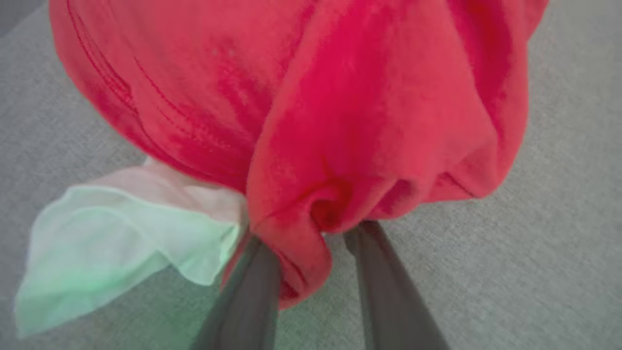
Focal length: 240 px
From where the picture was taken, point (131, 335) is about 3.1 inches away.
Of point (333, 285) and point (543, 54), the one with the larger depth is point (543, 54).
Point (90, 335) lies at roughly 3.1 inches from the camera.
